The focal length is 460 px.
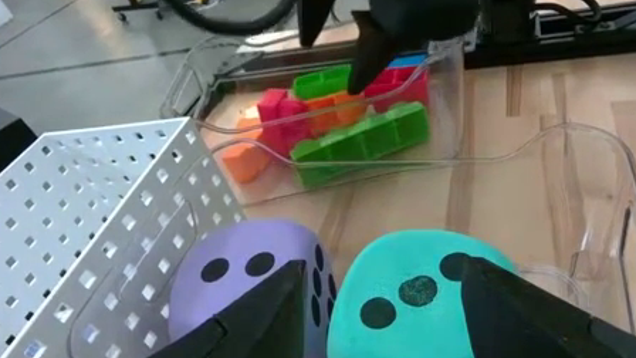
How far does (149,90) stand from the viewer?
3116mm

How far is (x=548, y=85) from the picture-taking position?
434 mm

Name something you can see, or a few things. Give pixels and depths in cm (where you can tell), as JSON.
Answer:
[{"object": "teal die", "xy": [420, 327], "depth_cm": 19.4}, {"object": "purple die", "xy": [243, 290]}]

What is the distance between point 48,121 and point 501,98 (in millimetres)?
3380

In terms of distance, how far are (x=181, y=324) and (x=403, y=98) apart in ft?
0.942

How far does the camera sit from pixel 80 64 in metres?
3.892

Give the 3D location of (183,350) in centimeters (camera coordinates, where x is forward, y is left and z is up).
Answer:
(6.4, 1.9, -2.4)

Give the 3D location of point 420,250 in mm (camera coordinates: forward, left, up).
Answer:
(227, -52, -36)

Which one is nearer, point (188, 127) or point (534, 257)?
point (534, 257)

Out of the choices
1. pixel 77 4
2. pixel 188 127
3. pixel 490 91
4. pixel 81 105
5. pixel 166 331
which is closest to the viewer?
pixel 166 331

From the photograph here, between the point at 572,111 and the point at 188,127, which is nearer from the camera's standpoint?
the point at 188,127

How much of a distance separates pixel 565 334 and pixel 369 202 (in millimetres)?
322

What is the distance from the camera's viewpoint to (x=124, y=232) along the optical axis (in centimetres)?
26.3

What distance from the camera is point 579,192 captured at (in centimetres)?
32.6

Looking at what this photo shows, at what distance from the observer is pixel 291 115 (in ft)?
1.420

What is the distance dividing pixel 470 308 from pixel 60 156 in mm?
376

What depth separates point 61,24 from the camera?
500.4cm

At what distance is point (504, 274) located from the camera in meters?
0.091
